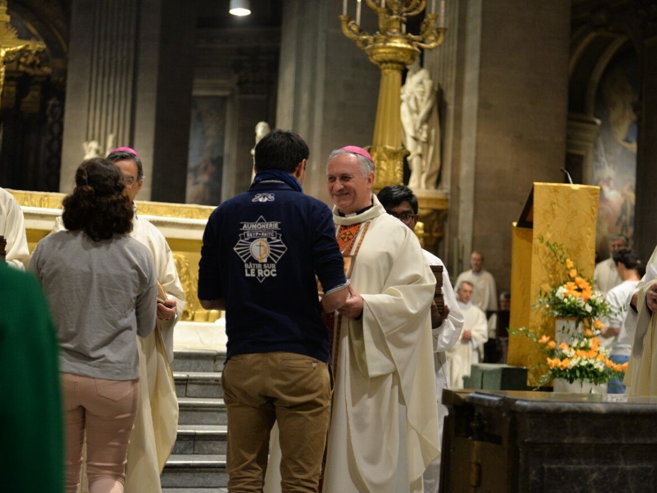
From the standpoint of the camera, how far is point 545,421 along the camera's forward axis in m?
3.11

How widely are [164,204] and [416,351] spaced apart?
437 cm

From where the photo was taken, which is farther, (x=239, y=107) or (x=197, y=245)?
(x=239, y=107)

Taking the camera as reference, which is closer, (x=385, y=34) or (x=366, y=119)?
(x=385, y=34)

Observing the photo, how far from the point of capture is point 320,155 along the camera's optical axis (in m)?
17.4

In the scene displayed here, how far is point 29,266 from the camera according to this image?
3896mm

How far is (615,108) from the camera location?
2449 centimetres

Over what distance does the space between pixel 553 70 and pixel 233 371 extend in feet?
42.6

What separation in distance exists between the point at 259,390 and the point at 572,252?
5139 mm

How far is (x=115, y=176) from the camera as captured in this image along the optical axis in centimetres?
387

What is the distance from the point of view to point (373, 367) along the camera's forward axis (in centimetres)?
422

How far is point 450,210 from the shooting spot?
50.9ft

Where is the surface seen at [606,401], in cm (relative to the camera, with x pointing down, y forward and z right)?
(48, 326, 86)

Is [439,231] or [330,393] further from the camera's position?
[439,231]

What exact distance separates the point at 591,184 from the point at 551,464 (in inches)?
838

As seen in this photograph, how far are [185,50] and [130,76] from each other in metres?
1.65

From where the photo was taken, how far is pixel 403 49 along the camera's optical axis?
36.6ft

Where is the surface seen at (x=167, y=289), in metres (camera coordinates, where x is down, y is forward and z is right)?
(0.20, 4.92, -0.75)

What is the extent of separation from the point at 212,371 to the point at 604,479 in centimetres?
450

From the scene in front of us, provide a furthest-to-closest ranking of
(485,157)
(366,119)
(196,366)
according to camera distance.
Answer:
(366,119) > (485,157) > (196,366)

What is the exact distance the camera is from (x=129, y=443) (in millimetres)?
4522

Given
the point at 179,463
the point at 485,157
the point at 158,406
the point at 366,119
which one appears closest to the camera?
the point at 158,406

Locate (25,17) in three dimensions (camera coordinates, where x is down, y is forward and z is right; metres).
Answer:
(-5.47, 25.33, -7.23)
